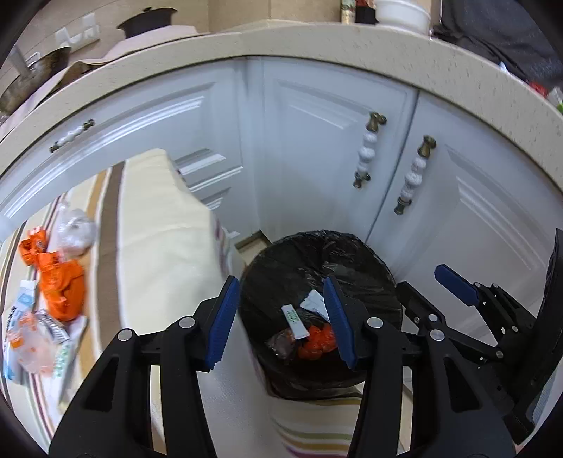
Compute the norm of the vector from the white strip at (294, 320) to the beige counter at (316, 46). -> 42.8 cm.
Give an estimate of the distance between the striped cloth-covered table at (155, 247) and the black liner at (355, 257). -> 34.3 cm.
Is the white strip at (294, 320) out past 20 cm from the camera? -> Yes.
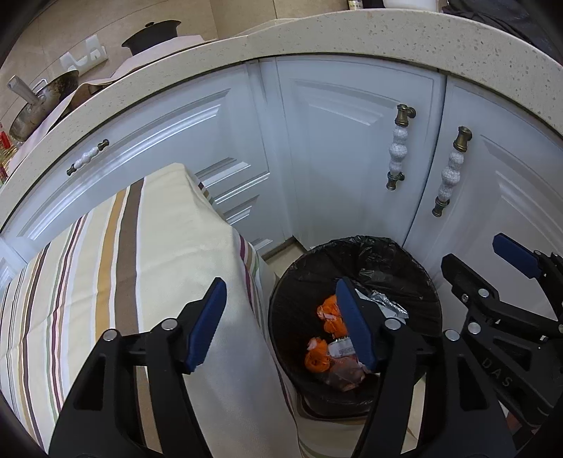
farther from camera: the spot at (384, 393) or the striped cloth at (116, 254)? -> The striped cloth at (116, 254).
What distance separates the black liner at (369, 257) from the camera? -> 36.9 cm.
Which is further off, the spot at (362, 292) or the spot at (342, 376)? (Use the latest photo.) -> The spot at (362, 292).
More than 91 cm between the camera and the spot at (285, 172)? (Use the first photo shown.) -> No.
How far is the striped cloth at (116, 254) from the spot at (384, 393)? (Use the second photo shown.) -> 25.9 cm.
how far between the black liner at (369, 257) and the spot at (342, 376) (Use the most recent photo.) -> 21.3 cm.
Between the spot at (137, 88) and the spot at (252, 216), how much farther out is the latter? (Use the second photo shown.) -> 39.4 cm.
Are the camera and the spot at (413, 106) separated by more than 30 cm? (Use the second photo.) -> No.
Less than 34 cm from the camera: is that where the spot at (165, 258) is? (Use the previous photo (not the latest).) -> Yes.
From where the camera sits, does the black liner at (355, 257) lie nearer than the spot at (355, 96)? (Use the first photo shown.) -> No.
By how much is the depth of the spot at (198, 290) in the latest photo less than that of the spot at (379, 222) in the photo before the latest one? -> 18.7 cm.
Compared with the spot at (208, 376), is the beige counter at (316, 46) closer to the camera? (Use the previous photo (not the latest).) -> No.
